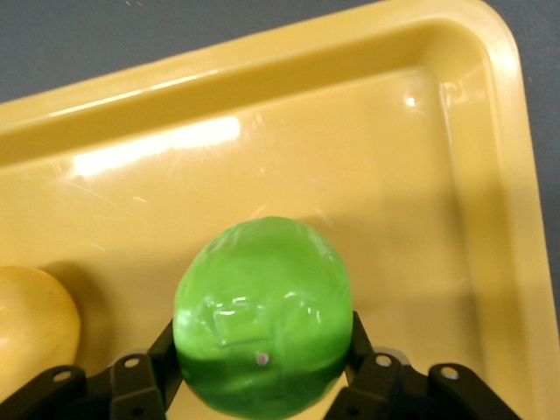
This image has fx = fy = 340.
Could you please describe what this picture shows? A black gripper is around a shiny, round green object above a yellow tray, with a rounded yellow object partly visible at the left edge and a dark grey surface beyond the tray.
Checking: how far is the spot at pixel <375, 178> from my camera right now? 17.8 cm
What is the distance between the camera and the spot at pixel <176, 127>? 18.9 cm
How far does the apple seen at <262, 327> sit from the spot at pixel <543, 383>? 14.4 cm
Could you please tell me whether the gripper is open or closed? The gripper's fingers are apart, with a round green object between them.
From where this photo was taken, how far away is the apple seen at <262, 327>? 11.7 cm
